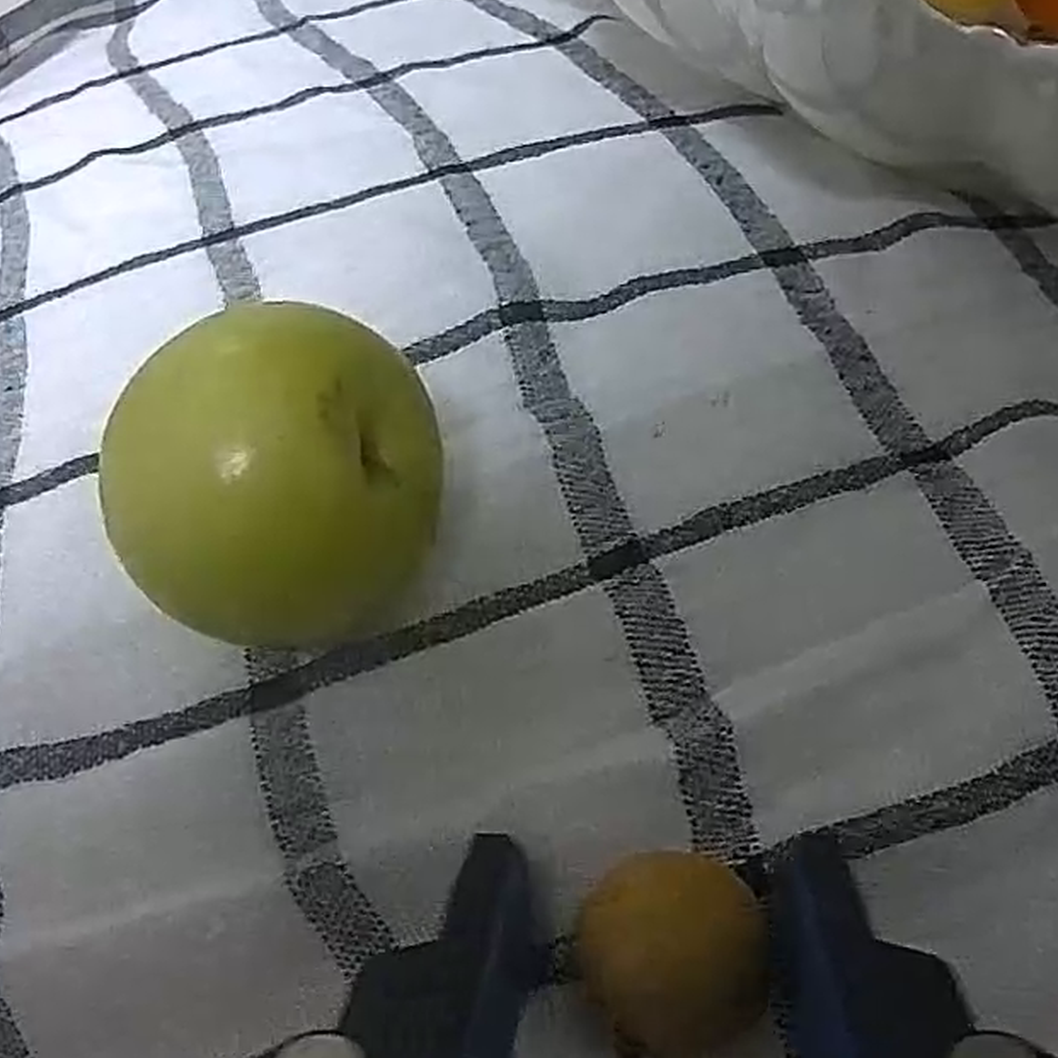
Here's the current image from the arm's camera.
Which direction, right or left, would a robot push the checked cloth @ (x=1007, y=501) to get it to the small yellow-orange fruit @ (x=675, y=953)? Left
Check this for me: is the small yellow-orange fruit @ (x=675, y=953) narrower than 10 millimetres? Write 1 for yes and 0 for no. 0
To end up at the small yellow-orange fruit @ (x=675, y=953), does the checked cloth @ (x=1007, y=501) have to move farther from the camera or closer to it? Closer
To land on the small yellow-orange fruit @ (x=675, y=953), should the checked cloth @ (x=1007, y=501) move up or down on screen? Down
